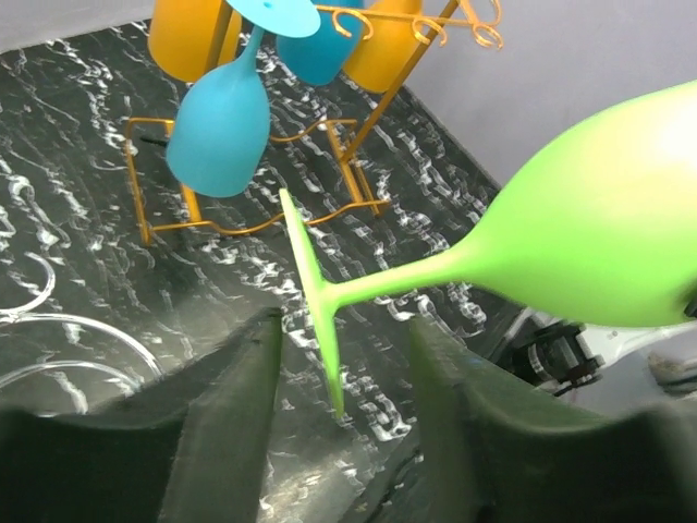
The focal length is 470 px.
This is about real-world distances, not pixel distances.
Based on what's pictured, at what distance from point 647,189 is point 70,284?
539 mm

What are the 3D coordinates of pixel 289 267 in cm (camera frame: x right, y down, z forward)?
(-7.9, 0.8, 63.0)

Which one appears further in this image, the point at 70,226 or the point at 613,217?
the point at 70,226

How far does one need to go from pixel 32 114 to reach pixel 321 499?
57.1 cm

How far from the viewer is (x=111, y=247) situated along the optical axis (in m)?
0.542

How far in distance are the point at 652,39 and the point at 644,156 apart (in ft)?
2.201

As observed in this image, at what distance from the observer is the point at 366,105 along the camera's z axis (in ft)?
2.766

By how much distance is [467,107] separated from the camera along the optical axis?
0.867m

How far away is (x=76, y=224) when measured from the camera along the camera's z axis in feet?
1.760

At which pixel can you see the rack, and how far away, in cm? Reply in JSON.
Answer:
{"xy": [191, 205], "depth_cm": 55.7}

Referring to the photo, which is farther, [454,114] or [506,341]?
[454,114]

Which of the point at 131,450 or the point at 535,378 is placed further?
the point at 535,378

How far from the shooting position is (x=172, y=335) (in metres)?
0.528

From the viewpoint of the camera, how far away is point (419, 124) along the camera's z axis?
34.87 inches

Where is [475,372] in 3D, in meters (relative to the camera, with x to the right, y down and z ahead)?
(0.025, 0.022, 0.094)

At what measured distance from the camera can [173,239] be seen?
1.898 feet

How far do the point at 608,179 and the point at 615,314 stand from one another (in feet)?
0.140

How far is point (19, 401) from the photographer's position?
440mm
